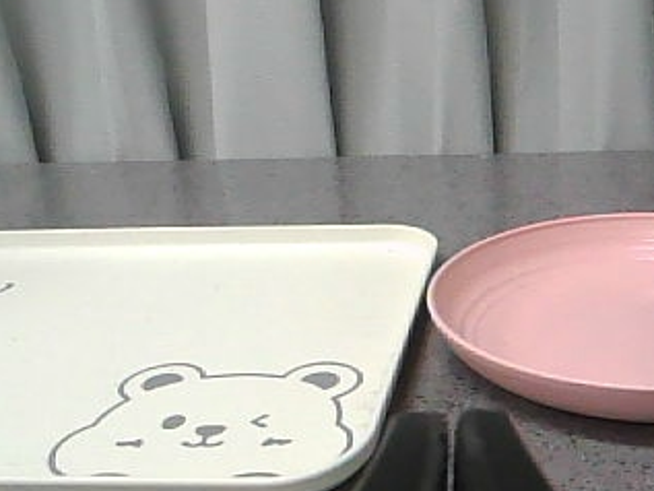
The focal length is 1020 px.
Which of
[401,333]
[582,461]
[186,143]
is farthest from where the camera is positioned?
[186,143]

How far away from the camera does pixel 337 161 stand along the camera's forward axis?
2.672ft

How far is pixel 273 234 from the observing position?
611 mm

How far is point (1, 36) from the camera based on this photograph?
2.826 feet

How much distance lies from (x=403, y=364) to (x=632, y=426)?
0.109 m

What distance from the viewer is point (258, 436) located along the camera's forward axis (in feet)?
1.327

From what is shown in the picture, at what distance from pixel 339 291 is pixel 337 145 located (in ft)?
1.045

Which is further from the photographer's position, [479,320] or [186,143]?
[186,143]

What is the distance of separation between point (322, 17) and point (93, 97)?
20.6 centimetres

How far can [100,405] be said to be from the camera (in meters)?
0.444

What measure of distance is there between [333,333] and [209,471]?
119 mm

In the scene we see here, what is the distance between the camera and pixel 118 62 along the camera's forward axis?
83.4cm

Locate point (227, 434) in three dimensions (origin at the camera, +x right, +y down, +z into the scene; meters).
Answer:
(-0.038, 0.074, 0.409)

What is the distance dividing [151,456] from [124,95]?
1.634ft

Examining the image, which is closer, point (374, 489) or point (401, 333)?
point (374, 489)

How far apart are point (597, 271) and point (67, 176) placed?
0.480 m

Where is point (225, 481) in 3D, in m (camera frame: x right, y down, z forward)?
(-0.034, 0.082, 0.362)

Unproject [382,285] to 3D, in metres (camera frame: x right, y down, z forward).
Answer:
(0.029, 0.021, 0.533)

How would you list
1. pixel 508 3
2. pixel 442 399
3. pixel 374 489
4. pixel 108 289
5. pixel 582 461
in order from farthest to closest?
pixel 508 3
pixel 108 289
pixel 442 399
pixel 582 461
pixel 374 489

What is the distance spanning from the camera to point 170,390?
0.449 m

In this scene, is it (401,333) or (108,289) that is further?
(108,289)

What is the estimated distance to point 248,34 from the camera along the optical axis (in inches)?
31.68

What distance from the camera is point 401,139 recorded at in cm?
82.2
